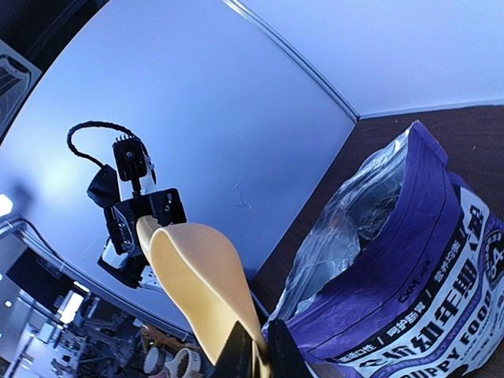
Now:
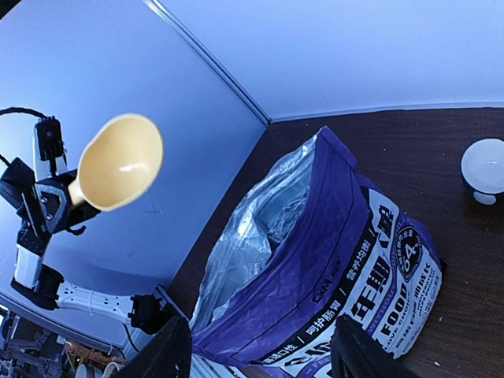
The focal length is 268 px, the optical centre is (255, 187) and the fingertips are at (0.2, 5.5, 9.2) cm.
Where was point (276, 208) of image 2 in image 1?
[367, 204]
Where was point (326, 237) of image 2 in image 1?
[417, 235]
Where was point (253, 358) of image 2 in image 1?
[330, 355]
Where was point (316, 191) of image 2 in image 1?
[409, 187]
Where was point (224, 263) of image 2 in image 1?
[312, 257]
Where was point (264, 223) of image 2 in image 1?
[354, 219]
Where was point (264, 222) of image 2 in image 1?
[354, 218]
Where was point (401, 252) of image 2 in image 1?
[488, 256]
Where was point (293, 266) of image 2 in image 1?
[382, 264]
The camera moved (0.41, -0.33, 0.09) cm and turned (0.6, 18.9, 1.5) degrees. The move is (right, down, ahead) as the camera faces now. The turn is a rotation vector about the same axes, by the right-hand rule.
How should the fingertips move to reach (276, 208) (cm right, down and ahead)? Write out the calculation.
In image 1: (367, 204)
Lens distortion: small
With the camera's turn undone = (367, 204) rotated by (-0.6, -18.9, -1.5) degrees = (273, 204)
Parallax in y = 204 - 208 = -4 px, too small to triangulate
Depth by eye ≈ 26.1 cm
Right of the camera = (x - centre x) × depth / focal length = (276 - 255) × 26.1 / 268 = 2.0 cm
Down from the camera = (y - centre y) × depth / focal length = (208 - 187) × 26.1 / 268 = 2.0 cm
From the fingertips = (right, down, depth) - fingertips = (2.0, 2.0, 26.1) - (0.2, 5.5, 9.2) = (1.8, -3.5, 16.9) cm
Between the fingers? no
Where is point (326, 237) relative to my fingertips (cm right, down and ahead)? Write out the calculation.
In image 1: (417, 235)
Lens distortion: too large to triangulate
Depth by eye ≈ 18.2 cm
Right of the camera = (x - centre x) × depth / focal length = (326 - 255) × 18.2 / 268 = 4.8 cm
Down from the camera = (y - centre y) × depth / focal length = (237 - 187) × 18.2 / 268 = 3.4 cm
From the fingertips = (right, down, depth) - fingertips = (4.8, 3.4, 18.2) - (0.2, 5.5, 9.2) = (4.6, -2.1, 9.0) cm
Between the fingers? no
